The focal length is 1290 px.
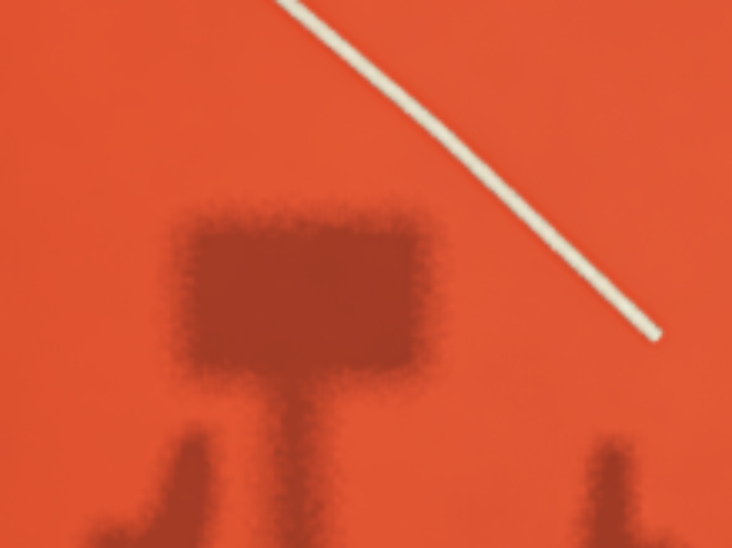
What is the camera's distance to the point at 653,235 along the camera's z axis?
14.03 inches

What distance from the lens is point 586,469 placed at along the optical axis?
360 millimetres

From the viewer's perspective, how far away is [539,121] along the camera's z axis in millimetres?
361

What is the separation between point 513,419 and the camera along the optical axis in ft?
1.19
